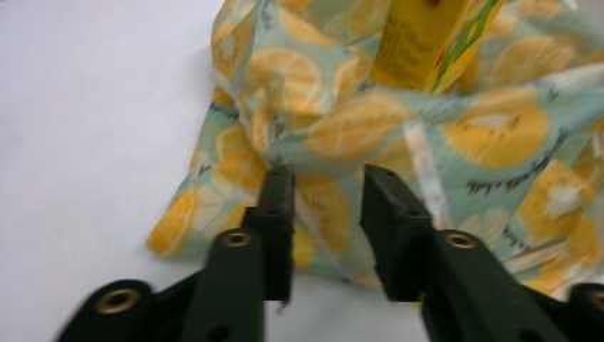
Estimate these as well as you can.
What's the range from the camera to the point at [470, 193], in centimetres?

13.3 cm

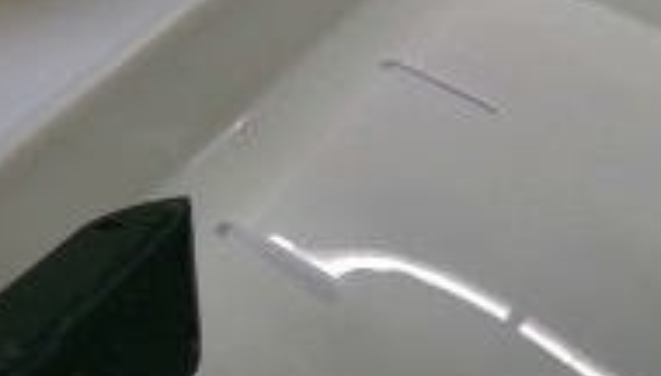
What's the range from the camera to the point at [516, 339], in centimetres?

15.5 cm

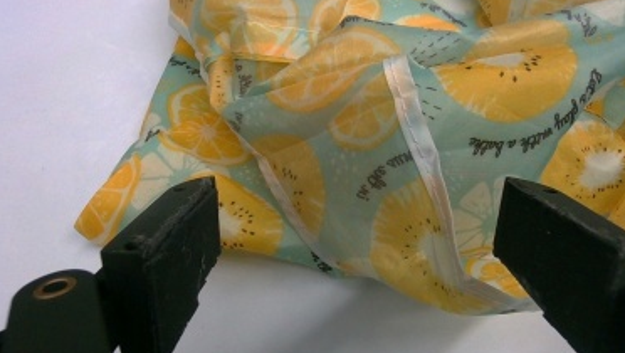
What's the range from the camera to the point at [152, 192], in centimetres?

15.0 cm

